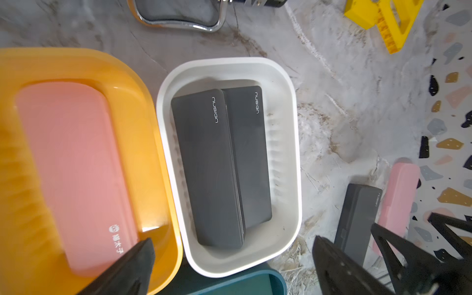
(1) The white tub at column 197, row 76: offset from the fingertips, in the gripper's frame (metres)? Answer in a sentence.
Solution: The TCP reaches the white tub at column 197, row 76 after a tool-frame translation of 0.040 m left, 0.077 m up and 0.140 m forward.
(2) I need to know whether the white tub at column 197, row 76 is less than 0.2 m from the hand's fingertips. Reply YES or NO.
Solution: YES
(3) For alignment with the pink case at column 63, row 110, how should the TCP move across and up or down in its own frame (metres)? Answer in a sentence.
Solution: Aligning the claw with the pink case at column 63, row 110 in the gripper frame takes 0.178 m left and 0.048 m up.
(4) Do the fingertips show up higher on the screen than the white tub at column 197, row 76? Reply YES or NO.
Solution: NO.
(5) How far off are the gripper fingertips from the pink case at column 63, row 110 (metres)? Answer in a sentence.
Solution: The gap between the jaw tips and the pink case at column 63, row 110 is about 0.215 m.
